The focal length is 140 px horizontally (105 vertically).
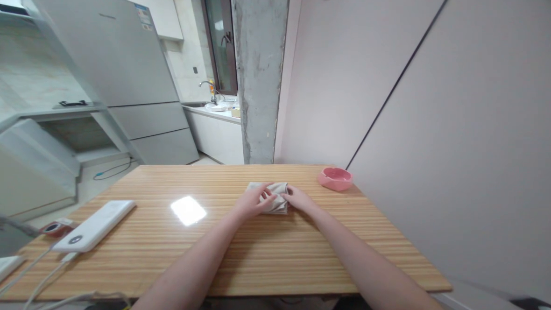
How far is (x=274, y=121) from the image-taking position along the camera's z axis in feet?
2.282

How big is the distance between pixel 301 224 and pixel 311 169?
0.294 meters

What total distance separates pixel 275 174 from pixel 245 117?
0.478 m

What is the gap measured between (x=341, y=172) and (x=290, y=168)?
18.8cm

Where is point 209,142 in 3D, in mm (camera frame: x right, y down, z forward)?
(-762, -193, 1581)

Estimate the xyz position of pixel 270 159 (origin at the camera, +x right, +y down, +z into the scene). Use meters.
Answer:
(-0.029, 0.038, 0.867)

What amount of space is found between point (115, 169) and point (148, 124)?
113.7 centimetres

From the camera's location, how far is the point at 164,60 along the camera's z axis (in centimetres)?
102.9

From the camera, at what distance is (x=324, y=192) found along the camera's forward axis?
0.511 meters

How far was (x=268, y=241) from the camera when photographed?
336 mm

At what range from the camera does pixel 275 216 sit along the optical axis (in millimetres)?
404

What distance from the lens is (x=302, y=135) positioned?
28.13 inches

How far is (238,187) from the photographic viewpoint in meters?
0.526

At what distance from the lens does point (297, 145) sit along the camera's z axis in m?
0.751

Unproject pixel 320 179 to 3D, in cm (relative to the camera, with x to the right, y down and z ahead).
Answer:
(15.9, 11.7, 53.6)

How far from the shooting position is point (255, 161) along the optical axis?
1002mm

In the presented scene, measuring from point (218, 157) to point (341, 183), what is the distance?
1.523m
